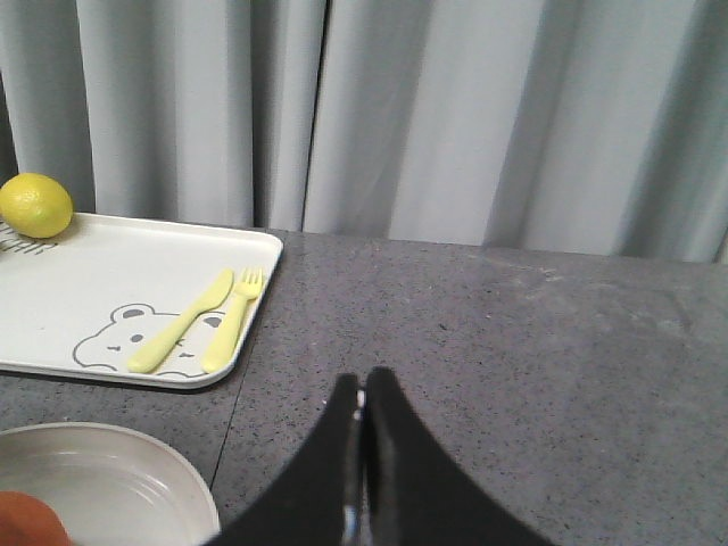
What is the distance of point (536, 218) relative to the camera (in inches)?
28.94

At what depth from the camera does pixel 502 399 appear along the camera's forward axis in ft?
1.446

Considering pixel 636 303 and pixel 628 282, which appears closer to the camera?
pixel 636 303

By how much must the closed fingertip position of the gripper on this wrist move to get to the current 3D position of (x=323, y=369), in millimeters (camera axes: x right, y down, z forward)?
(-33, 56, 336)

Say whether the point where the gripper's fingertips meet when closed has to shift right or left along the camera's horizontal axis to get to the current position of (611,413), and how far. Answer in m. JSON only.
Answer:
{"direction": "right", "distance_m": 0.192}

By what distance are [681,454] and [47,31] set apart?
0.730 m

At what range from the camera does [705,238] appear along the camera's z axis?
71.2 cm

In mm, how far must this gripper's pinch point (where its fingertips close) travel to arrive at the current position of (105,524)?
271

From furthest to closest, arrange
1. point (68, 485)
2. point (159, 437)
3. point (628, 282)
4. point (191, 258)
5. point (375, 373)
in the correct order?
1. point (628, 282)
2. point (191, 258)
3. point (159, 437)
4. point (68, 485)
5. point (375, 373)

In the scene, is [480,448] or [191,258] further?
[191,258]

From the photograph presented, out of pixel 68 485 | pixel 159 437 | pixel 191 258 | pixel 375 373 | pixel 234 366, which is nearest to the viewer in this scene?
pixel 375 373

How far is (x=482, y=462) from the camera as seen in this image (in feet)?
1.252

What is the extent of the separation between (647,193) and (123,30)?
0.640 m

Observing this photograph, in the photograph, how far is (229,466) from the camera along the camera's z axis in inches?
14.13

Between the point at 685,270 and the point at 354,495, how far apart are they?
73.9 cm

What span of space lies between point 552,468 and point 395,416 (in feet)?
1.106

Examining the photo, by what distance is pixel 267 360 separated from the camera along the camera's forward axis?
457mm

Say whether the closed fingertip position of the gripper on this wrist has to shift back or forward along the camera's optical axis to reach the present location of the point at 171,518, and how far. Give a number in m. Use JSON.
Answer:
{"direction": "forward", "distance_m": 0.197}

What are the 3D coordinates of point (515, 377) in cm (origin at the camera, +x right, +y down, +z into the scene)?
(13.0, 9.8, 47.0)

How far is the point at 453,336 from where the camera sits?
51.5 centimetres

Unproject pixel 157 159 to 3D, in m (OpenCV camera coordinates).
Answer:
(-0.248, -0.122, 0.689)

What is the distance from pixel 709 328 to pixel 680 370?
4.05 inches

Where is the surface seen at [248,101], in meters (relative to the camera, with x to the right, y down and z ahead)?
(-0.126, -0.178, 0.633)

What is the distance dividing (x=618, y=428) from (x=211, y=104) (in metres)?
0.510

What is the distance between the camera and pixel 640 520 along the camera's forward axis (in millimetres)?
351

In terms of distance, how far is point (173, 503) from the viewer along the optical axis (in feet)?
1.043
